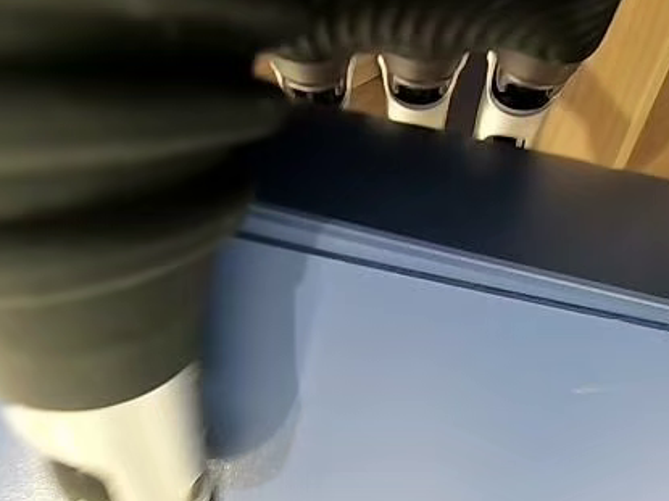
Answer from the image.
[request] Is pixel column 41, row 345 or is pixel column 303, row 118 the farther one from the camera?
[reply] Pixel column 303, row 118
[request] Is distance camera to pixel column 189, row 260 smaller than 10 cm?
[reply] Yes
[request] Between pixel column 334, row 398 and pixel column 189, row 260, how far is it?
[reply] 4.5 cm
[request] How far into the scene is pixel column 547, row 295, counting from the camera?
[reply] 8.3 cm
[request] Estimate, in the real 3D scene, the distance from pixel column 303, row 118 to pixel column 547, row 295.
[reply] 5.2 cm
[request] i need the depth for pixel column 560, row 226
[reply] 9.3 cm
